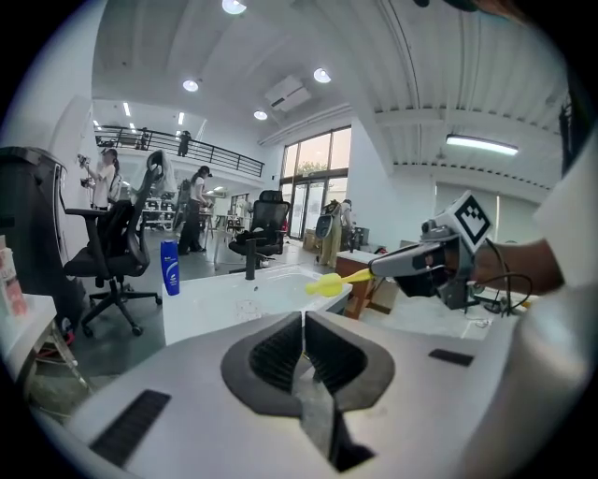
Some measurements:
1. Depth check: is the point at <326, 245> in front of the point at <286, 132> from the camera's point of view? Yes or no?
Yes
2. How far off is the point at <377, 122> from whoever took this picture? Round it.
Approx. 5 feet
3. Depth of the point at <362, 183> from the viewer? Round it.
Approx. 12 feet
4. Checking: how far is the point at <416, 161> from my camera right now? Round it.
Approx. 8 feet
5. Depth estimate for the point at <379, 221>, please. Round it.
Approx. 11 feet
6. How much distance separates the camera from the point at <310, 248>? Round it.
Approx. 13 feet
